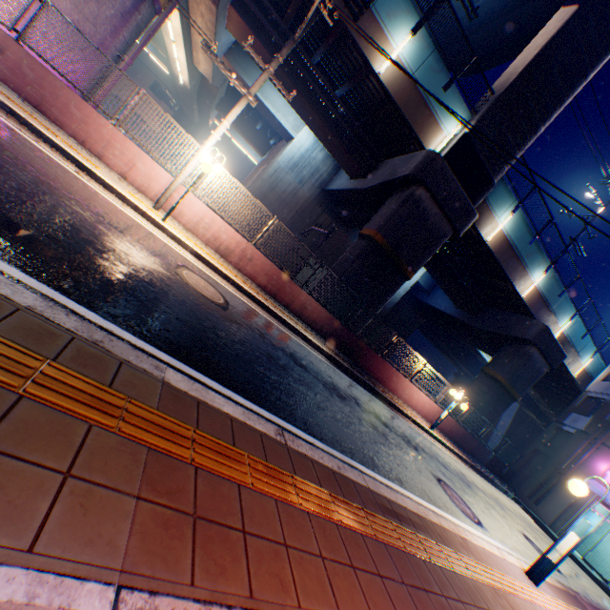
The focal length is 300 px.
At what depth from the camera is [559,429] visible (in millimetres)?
21516

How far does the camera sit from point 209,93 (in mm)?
24859

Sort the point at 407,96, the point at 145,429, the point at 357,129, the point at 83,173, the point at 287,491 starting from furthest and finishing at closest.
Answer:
1. the point at 357,129
2. the point at 407,96
3. the point at 83,173
4. the point at 287,491
5. the point at 145,429

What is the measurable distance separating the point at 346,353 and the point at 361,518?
10.5m

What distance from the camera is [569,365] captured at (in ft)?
74.3

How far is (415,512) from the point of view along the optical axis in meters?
4.10

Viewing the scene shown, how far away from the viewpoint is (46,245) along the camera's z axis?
328 centimetres

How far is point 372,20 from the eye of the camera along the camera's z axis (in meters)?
11.4

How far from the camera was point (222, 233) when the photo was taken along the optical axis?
10.2 metres

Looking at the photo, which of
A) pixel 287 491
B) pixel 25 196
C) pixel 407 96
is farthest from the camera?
pixel 407 96

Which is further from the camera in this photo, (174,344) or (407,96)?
(407,96)

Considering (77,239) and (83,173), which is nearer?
(77,239)

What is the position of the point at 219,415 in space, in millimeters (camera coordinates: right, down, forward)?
(-733, 946, 2621)

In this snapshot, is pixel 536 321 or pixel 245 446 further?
pixel 536 321

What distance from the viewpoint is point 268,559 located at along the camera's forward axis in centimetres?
177

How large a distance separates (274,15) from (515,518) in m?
23.0

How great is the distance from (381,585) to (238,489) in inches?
54.8

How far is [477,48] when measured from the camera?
23234mm

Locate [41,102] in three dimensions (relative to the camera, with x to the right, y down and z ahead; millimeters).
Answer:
(-6764, -5198, 7828)

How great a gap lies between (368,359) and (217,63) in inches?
465

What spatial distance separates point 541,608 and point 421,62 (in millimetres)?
16492

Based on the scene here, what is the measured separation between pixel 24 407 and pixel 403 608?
287 centimetres

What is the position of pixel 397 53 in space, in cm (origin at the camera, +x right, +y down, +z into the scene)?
(366, -989, 1202)
